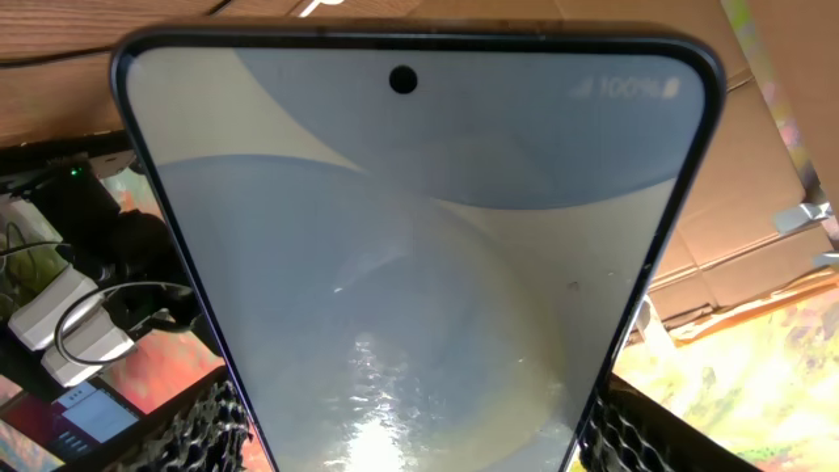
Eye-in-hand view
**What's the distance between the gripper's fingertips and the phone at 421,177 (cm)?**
The phone at 421,177 is 5.2 cm away.

